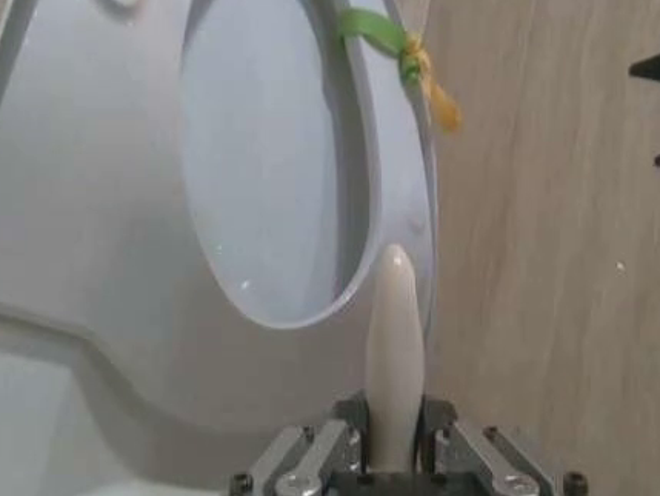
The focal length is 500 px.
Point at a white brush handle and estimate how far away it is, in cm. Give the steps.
Location: (397, 353)
Opposite edges: (366, 358), (423, 358)
Apparent size = 423 - 366 = 57 px
Actual size ≈ 2.1 cm
Distance from the camera = focal length × actual size / apparent size = 500 × 2.1 / 57 = 18.4 cm
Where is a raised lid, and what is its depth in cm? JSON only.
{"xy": [77, 176], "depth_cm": 28.7}
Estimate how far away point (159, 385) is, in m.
0.354
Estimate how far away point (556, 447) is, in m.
0.711
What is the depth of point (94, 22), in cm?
29.3
